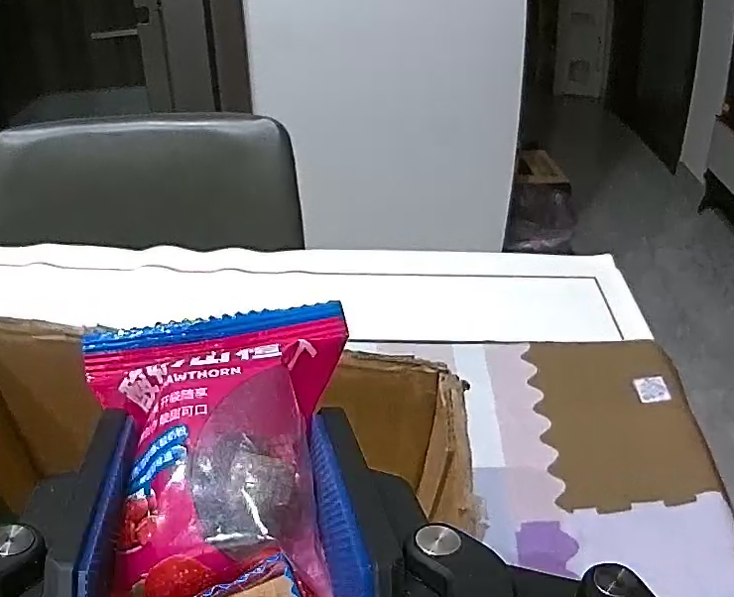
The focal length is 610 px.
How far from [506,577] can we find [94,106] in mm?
3328

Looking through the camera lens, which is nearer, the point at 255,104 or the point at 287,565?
the point at 287,565

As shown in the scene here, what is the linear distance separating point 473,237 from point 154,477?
1.412 metres

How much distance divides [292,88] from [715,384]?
1.321 metres

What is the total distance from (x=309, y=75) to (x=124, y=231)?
74.5 cm

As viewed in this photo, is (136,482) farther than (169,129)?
No

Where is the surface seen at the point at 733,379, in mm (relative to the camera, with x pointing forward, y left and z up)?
(1478, -1039, -232)

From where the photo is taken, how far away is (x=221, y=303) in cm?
51.7

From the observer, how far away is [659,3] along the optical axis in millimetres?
2456

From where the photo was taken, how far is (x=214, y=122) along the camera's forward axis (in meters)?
0.591

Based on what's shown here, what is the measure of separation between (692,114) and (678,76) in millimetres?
224

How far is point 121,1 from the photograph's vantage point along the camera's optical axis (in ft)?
9.253

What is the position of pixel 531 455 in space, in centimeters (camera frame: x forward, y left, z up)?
(39.6, -11.4, -10.5)

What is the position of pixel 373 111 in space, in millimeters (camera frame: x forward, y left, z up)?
(1271, -23, 396)

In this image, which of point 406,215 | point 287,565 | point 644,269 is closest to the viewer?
point 287,565

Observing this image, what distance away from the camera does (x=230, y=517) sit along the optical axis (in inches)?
3.47

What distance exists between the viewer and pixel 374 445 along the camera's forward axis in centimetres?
27.3

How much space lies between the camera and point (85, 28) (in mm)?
2872

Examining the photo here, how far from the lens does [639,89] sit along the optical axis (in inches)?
110.32

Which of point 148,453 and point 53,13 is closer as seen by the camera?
point 148,453

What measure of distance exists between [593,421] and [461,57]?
0.976 metres

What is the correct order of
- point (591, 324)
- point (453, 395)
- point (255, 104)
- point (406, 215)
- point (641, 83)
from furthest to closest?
point (641, 83) > point (406, 215) > point (255, 104) > point (591, 324) > point (453, 395)

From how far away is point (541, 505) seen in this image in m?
0.362
